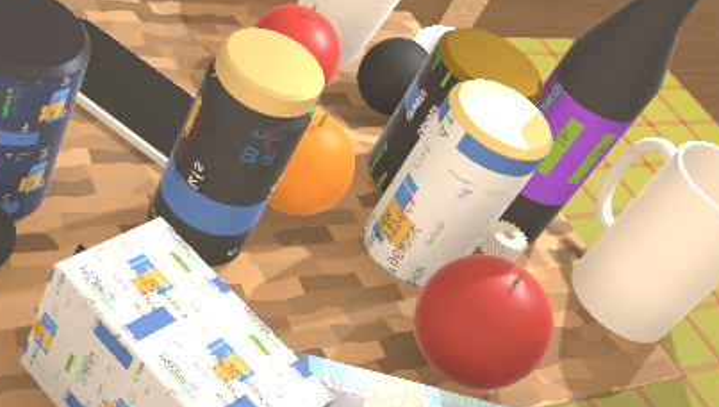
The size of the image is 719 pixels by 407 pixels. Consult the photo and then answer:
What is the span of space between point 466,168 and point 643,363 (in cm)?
21.0

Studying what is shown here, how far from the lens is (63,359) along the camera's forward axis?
18.35 inches

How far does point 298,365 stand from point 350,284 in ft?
0.57

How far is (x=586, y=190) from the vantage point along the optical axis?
32.77 inches

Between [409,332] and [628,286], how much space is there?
0.525 feet

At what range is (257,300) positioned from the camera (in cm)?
59.4

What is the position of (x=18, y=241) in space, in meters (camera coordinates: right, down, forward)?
(-0.185, 0.020, 0.545)

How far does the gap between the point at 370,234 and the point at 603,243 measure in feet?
0.54

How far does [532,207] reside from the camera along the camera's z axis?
2.357 feet

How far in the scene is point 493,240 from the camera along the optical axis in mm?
711

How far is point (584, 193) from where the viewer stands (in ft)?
2.71

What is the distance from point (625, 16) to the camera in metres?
0.65

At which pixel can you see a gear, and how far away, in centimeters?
(504, 241), 70.8 centimeters

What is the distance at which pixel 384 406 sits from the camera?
1.742ft

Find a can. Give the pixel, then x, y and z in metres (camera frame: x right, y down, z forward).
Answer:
[457,181], at (0.055, -0.012, 0.603)

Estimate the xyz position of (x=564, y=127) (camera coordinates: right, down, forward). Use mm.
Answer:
(127, -47, 680)
